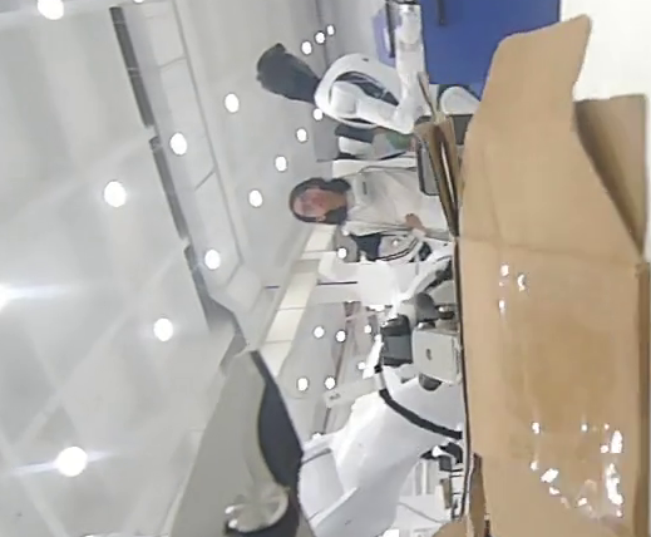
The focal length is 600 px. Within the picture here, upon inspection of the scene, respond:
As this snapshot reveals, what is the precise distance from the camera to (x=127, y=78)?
6213mm

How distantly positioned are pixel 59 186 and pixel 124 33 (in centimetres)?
165.8

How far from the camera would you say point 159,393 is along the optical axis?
19.170 feet

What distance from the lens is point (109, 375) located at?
5489mm

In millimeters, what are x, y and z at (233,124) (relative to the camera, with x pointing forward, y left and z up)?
(7105, 863, 1487)

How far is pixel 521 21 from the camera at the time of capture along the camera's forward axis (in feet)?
4.436

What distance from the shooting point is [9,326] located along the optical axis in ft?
16.037

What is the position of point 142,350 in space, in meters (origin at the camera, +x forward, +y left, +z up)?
(5.792, 1.505, -0.740)

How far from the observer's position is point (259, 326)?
6.811 m

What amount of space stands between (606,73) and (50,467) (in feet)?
16.999

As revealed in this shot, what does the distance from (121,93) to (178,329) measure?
6.988ft

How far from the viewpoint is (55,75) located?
5573mm

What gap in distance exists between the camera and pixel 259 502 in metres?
0.092

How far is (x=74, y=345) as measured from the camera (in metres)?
5.289

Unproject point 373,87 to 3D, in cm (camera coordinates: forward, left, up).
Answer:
(260.7, -22.2, 73.2)
